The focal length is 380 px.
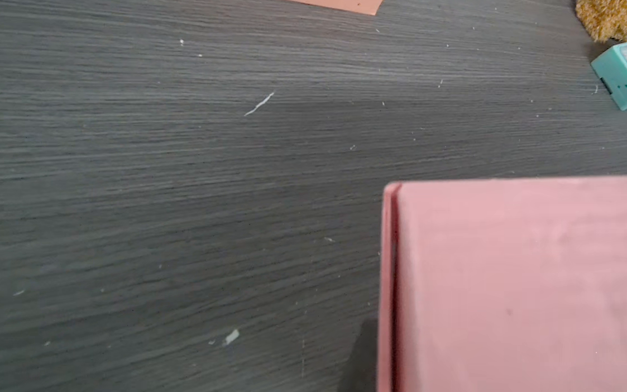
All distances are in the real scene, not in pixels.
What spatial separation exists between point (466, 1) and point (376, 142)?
0.189 m

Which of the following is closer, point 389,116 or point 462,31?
point 389,116

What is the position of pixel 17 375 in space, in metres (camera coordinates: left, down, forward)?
(0.104, 0.058, 0.177)

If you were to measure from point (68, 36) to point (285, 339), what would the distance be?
18.5 cm

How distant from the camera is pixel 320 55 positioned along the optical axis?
0.836 ft

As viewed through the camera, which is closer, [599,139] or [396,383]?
[396,383]

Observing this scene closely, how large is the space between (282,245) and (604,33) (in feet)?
1.370

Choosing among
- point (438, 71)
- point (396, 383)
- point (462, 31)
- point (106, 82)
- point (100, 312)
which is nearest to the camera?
point (396, 383)

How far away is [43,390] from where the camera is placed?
17.7cm

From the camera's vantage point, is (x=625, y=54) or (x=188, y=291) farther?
(x=625, y=54)

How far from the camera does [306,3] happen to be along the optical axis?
0.867ft

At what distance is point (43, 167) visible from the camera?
0.198 meters

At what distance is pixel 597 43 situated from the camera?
360 mm

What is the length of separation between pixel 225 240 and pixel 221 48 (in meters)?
0.110

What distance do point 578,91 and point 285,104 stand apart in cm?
29.5

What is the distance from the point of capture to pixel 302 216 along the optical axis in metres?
0.218

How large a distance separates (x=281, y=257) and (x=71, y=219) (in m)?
0.092

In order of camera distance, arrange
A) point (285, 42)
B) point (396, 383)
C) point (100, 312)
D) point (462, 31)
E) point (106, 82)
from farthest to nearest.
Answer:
point (462, 31)
point (285, 42)
point (106, 82)
point (100, 312)
point (396, 383)

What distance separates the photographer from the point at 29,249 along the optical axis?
0.189m

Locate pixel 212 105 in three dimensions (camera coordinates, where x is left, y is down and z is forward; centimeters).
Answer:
(5.5, -5.0, 22.6)

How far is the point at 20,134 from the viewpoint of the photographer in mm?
200

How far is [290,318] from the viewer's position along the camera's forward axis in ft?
0.662

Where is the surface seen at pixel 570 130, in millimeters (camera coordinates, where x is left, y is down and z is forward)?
(-234, -53, 299)
